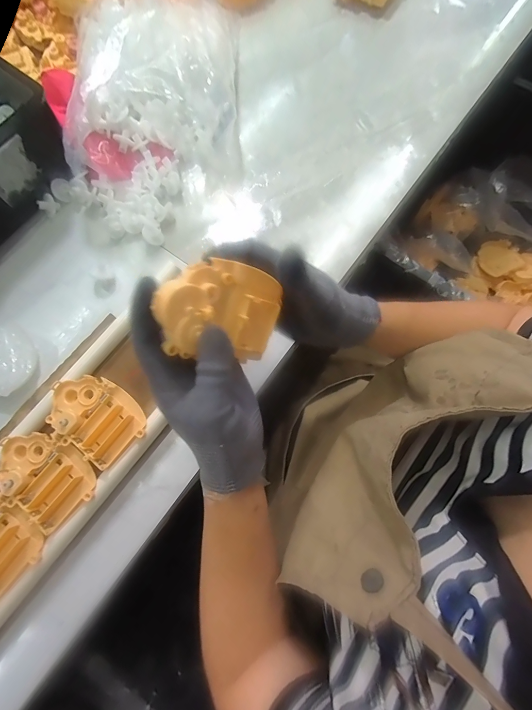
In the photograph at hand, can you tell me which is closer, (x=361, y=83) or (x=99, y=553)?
(x=99, y=553)

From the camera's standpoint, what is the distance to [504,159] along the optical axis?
67.9cm

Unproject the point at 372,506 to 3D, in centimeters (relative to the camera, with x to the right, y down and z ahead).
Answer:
(7.3, 10.4, 22.9)

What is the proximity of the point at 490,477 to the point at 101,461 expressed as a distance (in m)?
0.330

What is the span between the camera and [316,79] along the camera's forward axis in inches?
19.51

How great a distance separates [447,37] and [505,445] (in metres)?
0.631

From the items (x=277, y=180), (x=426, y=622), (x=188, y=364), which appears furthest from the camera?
(x=277, y=180)

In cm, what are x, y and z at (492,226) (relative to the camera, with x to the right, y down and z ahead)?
(43.3, -24.5, 66.5)

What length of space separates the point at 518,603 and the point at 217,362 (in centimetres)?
19.4

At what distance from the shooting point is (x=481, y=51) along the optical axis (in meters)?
0.515

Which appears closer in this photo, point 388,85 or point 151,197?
point 151,197

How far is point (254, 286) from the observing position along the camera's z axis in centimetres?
24.3

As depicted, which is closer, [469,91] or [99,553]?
[99,553]

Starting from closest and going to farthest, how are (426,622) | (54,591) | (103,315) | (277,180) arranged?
(426,622) → (54,591) → (103,315) → (277,180)

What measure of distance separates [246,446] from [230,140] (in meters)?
0.421

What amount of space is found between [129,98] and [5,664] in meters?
0.627

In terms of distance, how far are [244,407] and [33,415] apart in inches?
9.70

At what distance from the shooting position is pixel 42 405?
1.107 ft

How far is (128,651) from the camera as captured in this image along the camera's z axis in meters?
0.410

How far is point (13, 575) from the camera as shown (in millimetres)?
301

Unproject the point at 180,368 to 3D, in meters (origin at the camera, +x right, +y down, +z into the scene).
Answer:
(-0.060, 0.010, 0.226)

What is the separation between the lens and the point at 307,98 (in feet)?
1.593

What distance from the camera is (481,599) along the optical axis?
0.168 meters
